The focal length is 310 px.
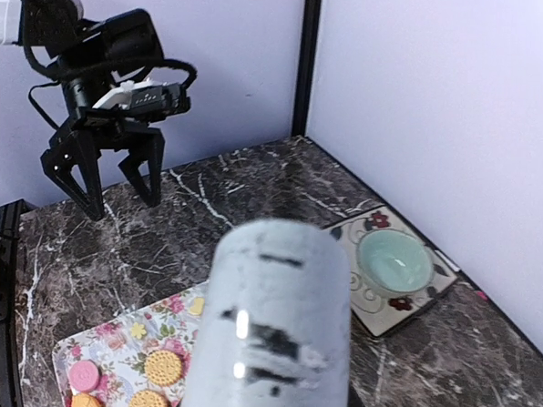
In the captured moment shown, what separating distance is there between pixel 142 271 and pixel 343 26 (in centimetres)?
62.5

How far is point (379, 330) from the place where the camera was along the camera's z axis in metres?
0.385

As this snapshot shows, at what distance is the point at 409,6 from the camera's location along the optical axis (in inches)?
17.38

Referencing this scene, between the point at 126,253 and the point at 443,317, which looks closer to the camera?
the point at 443,317

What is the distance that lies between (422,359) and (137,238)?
49.0 centimetres

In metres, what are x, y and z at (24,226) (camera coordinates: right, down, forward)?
(-0.494, 0.046, 0.487)

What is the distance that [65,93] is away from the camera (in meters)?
0.272

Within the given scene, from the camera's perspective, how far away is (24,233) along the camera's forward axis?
1.554 feet

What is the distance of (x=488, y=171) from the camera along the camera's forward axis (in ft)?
1.374

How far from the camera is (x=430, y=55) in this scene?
0.448 m

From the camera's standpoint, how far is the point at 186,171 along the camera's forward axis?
654 millimetres

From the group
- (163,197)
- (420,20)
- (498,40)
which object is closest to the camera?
(498,40)

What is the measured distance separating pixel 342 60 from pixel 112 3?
1.606ft

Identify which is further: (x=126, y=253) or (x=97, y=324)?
(x=126, y=253)

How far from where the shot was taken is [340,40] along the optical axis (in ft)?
2.030

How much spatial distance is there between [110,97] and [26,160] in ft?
1.446

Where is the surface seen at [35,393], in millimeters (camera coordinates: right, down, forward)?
(-309, 250, 273)

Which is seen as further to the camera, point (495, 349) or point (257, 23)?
point (257, 23)

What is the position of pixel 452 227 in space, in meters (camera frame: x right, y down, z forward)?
(0.334, 0.044, 0.510)

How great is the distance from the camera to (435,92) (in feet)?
1.531

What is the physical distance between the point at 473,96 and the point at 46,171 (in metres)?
0.575

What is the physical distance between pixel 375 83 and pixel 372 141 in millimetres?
126

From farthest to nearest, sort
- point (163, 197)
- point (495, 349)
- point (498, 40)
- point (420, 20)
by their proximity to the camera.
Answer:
point (163, 197)
point (420, 20)
point (495, 349)
point (498, 40)
